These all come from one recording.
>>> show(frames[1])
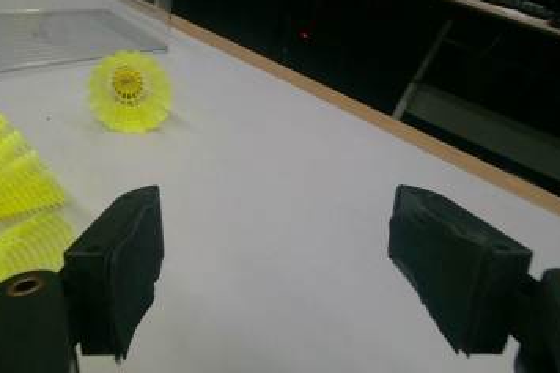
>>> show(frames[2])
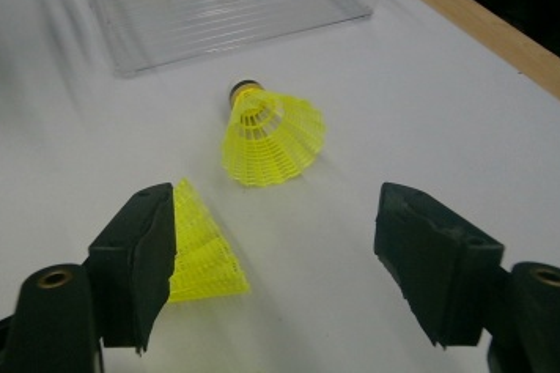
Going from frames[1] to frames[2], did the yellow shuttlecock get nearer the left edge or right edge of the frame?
right edge
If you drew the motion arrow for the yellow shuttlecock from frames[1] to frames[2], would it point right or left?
right
